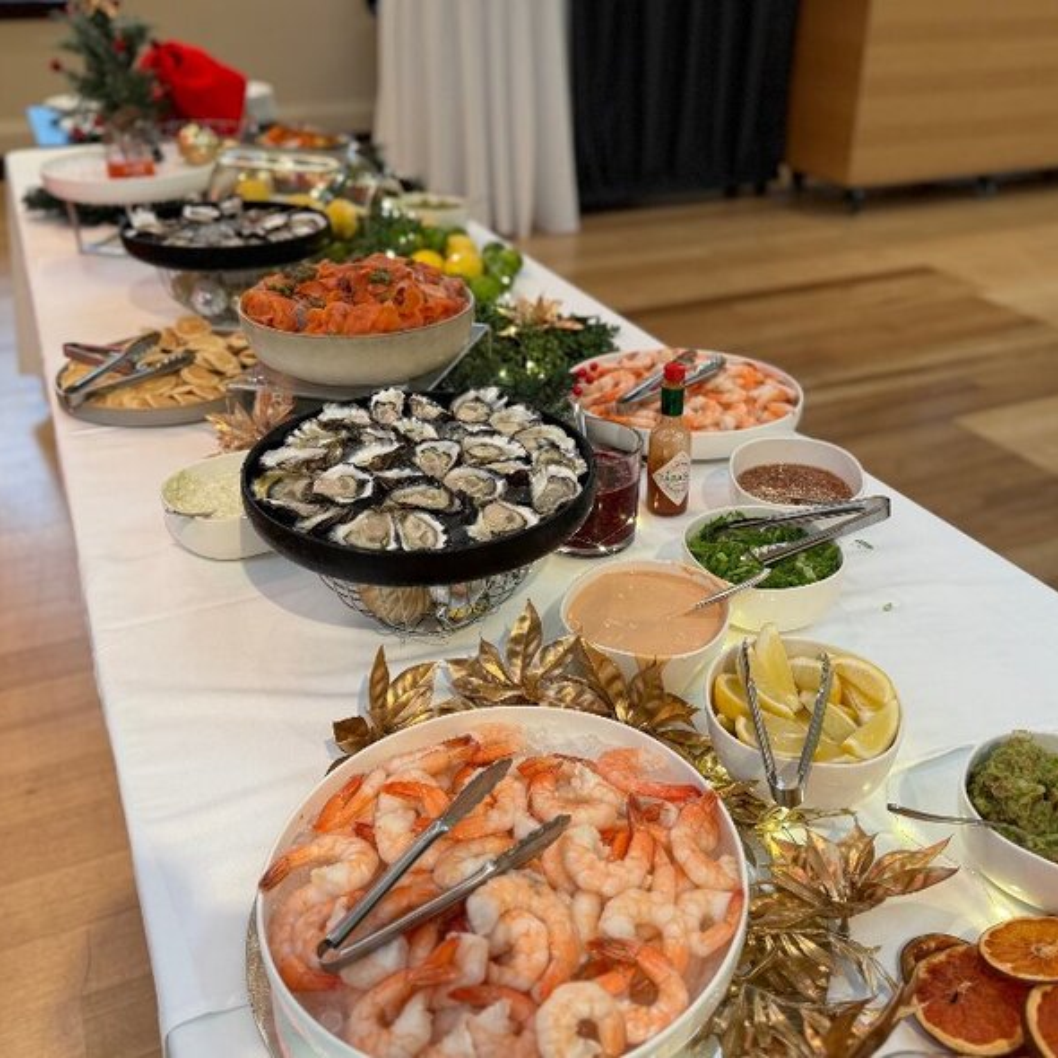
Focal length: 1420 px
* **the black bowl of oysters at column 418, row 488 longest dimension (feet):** 1.0
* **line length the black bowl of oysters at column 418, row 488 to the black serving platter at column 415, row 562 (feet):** 0.4
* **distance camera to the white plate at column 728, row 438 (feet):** 5.1
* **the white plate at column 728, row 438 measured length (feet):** 0.8
